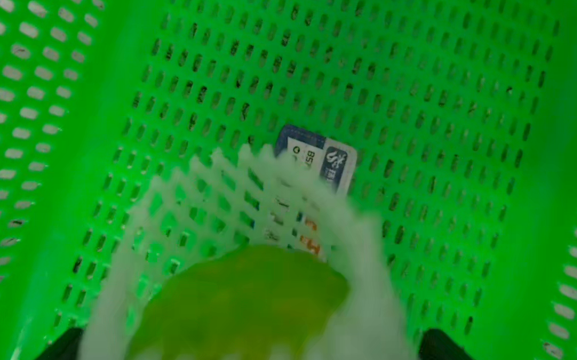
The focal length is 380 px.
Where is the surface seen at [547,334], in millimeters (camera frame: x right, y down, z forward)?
(99, 55, 164)

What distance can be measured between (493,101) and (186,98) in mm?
133

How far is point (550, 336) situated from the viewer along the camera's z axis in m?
0.163

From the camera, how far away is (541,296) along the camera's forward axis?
6.64 inches

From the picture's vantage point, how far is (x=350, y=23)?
0.163 m

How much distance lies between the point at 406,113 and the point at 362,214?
0.154 feet

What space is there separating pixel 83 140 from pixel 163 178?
0.036 metres

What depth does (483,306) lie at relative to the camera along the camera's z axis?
17.4 centimetres

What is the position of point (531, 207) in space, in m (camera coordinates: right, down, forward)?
(0.102, 0.010, 0.173)

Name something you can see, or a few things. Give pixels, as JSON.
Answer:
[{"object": "custard apple", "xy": [238, 303]}]

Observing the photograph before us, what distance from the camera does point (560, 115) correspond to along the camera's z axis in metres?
0.172

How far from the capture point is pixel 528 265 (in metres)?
0.173

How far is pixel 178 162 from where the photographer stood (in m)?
0.159

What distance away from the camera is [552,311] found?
164 mm
